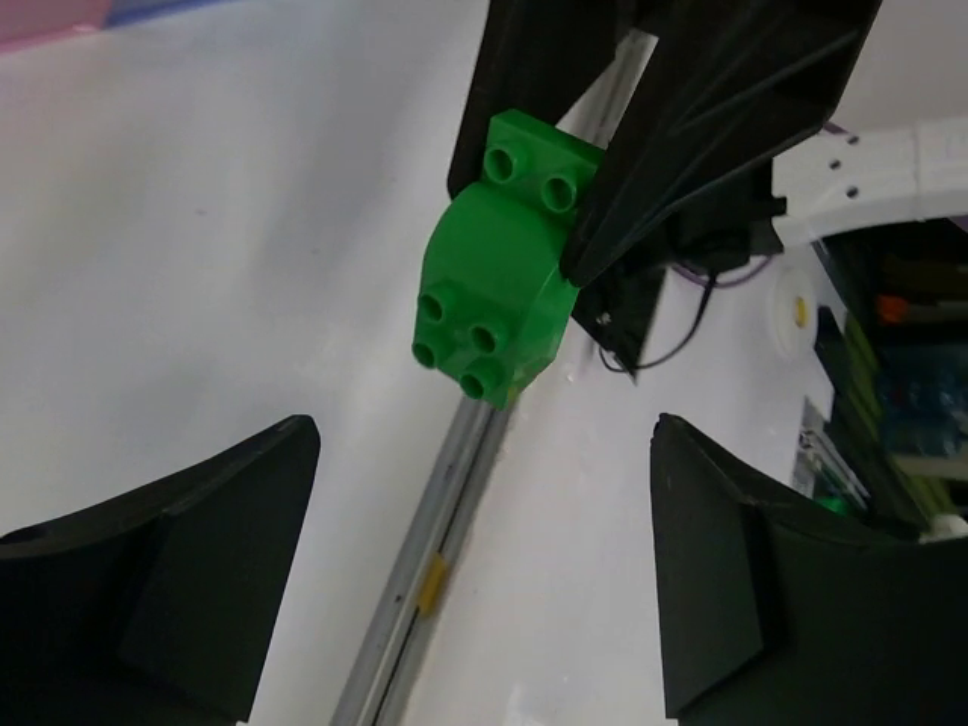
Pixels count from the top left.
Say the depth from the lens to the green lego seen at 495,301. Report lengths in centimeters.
Close to 14.1 centimeters.
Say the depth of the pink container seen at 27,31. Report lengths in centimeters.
Close to 24.6 centimeters.
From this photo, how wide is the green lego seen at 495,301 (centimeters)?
Close to 3.5 centimeters.
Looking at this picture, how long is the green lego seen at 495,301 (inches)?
I'd guess 2.6 inches.
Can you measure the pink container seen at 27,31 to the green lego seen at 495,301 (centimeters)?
It comes to 25.3 centimeters.
